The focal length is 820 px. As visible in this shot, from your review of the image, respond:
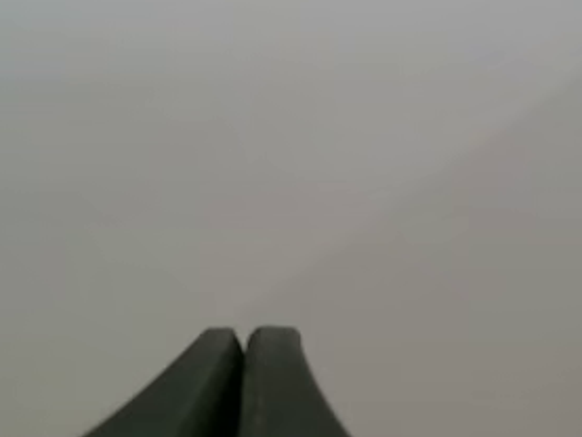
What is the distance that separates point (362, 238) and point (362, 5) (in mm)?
157

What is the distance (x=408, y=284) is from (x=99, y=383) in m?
0.233

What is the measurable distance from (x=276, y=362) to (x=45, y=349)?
1.711 ft

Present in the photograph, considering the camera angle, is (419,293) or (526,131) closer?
(526,131)

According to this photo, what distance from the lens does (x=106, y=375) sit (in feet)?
1.978

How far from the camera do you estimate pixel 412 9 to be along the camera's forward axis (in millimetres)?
488

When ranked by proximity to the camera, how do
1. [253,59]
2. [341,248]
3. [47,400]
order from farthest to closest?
1. [47,400]
2. [341,248]
3. [253,59]

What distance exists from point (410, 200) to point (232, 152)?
0.122 m

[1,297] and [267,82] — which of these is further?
[1,297]

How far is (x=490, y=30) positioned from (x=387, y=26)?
0.211 ft

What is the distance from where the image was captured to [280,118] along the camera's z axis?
51.8cm

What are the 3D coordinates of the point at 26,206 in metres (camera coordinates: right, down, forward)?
(-0.173, -0.009, 0.547)

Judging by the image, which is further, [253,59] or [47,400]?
[47,400]

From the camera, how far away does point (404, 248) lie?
55.6 cm

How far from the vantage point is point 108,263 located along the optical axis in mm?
564

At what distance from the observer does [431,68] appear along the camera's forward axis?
50.3cm

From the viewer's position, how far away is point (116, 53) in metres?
0.502

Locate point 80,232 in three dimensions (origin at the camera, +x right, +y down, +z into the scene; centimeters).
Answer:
(-13.9, 0.8, 55.4)

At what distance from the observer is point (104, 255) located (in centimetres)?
56.1

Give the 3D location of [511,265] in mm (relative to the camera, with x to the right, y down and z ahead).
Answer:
(153, 32, 560)

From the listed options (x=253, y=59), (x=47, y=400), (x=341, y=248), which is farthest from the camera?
(x=47, y=400)

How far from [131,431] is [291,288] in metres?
0.487

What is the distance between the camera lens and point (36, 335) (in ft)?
1.934
